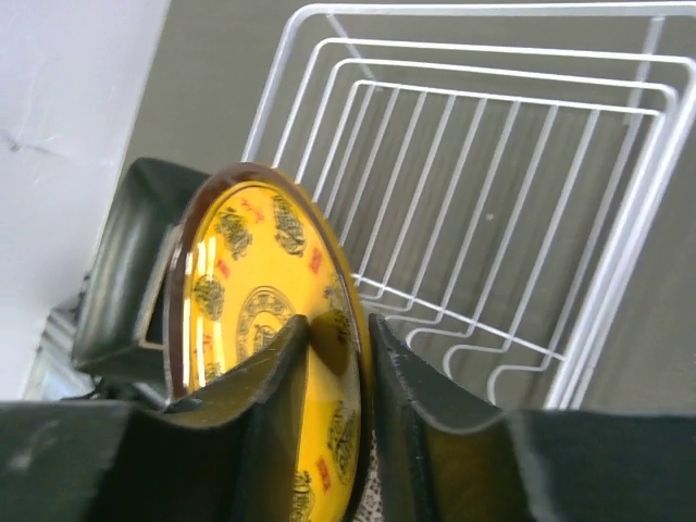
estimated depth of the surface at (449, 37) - 0.418 metres.
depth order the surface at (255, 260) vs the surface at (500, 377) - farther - The surface at (500, 377).
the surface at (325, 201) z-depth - 0.468 metres.
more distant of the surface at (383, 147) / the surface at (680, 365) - The surface at (383, 147).
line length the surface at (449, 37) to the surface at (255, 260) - 0.357 metres.
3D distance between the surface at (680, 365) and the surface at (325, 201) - 0.341 metres.
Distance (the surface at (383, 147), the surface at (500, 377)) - 0.249 metres.
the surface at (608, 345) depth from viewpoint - 0.323 metres.
